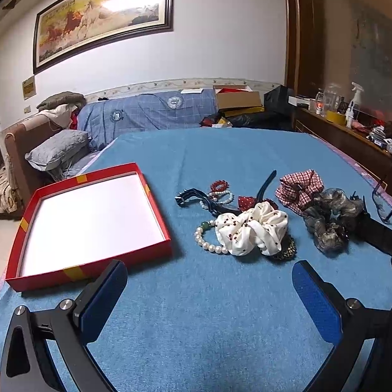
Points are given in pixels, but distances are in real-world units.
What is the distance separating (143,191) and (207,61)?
1.811 m

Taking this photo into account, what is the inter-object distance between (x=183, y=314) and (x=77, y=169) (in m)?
1.574

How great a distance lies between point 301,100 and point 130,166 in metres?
1.225

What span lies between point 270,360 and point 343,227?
21.4 centimetres

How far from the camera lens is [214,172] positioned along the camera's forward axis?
0.449 m

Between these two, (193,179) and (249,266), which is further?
(193,179)

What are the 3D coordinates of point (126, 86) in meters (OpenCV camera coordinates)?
(-0.754, -1.168, 1.747)

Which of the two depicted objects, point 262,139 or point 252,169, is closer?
point 252,169

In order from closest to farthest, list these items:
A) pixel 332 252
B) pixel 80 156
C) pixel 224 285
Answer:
1. pixel 224 285
2. pixel 332 252
3. pixel 80 156

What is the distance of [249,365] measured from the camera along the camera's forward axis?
126 millimetres

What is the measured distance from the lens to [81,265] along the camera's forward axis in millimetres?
197

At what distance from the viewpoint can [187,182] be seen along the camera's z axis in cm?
41.7

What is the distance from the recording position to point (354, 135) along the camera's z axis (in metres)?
0.600

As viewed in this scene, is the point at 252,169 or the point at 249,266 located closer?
the point at 249,266

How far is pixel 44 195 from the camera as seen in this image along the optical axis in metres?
0.355

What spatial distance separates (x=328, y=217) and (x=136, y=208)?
31.8cm

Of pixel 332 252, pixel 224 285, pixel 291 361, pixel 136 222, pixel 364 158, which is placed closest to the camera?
pixel 291 361

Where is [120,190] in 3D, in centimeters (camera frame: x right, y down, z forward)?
(-15.8, -1.3, 38.5)

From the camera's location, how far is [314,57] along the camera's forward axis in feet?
3.399

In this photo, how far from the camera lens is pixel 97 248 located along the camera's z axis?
0.836 ft

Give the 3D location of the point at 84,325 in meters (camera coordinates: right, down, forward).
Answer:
(-0.046, 0.051, 0.056)

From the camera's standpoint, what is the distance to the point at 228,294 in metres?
0.201

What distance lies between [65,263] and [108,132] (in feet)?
5.732
